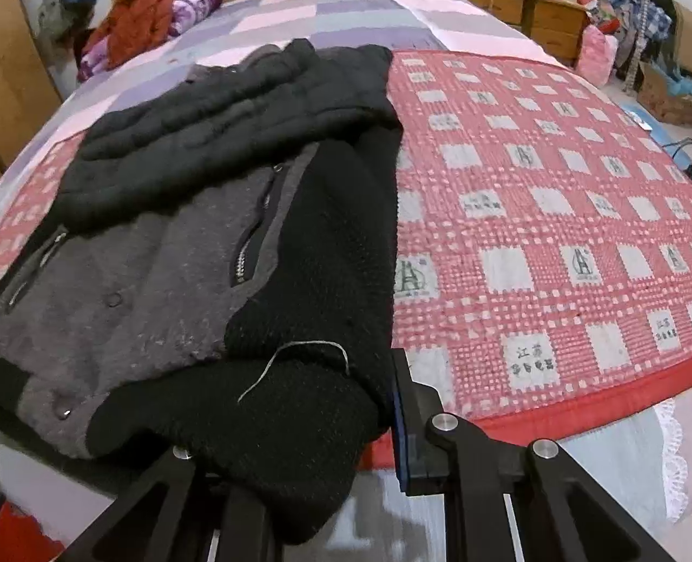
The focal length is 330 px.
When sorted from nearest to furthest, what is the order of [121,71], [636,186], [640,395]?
[640,395], [636,186], [121,71]

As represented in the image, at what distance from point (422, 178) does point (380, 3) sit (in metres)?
1.120

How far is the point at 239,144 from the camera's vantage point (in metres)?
0.309

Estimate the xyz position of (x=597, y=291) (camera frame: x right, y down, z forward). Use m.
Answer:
(0.221, 0.010, 0.233)

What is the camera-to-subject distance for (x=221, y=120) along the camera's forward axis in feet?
1.122

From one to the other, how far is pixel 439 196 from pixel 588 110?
1.343 feet

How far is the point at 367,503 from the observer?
0.591 ft

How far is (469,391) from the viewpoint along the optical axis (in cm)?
20.8

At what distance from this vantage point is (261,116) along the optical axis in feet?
1.101

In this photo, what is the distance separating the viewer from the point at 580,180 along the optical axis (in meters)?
0.311

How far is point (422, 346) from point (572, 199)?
24.2 cm

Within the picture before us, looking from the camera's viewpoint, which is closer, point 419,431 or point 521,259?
point 419,431

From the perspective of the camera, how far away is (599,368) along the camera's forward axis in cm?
19.7

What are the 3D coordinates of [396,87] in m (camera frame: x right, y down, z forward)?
(0.077, -0.307, 0.461)

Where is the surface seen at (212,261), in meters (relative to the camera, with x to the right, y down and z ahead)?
(-0.107, -0.015, 0.253)

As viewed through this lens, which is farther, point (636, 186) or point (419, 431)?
point (636, 186)

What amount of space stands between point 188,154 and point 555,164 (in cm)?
42.9

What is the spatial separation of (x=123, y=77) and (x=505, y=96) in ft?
4.453

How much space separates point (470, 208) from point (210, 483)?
11.94 inches

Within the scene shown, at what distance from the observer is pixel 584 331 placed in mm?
216

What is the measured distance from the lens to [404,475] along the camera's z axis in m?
0.067

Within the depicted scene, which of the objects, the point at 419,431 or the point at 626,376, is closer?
the point at 419,431

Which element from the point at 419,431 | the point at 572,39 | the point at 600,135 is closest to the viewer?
the point at 419,431
